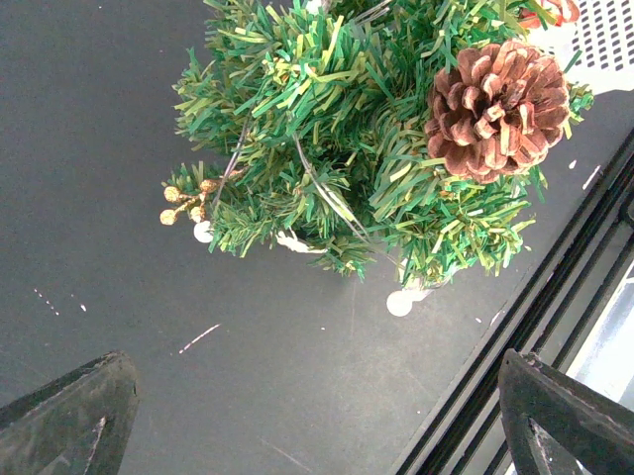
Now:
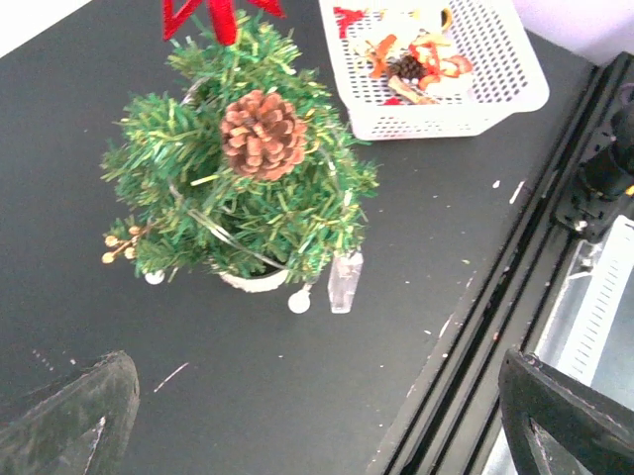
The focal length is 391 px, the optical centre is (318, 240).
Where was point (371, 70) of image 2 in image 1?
out of view
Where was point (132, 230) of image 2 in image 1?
[204, 184]
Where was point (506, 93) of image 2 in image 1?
[618, 59]
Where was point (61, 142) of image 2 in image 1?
[66, 15]
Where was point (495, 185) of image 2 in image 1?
[571, 165]
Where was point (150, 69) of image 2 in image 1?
out of view
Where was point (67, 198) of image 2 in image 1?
[75, 97]
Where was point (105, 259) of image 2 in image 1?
[164, 219]
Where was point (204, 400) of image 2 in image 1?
[236, 367]
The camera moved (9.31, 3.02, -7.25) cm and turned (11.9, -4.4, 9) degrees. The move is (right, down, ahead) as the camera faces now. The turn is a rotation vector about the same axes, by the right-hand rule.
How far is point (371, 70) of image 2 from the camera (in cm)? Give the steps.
Same point in image 1: out of view, so can't triangulate
Estimated depth ≈ 59.2 cm
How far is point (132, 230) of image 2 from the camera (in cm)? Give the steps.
Same point in image 1: (204, 184)
Lens distortion: small
With the camera's turn undone = (204, 184) rotated by (-11.9, 4.4, -9) degrees = (235, 281)
Disparity in x = 235 − 132 = 103 px
Pixels from centre = 235 − 318 = -83 px
Depth = (focal length × move right − pixels from centre × move ahead) / disparity = (391 × 9.31 − (-83) × (-7.25)) / 103 = (3640.21 − 601.75) / 103 = 3038.46 / 103 = 29.5 cm
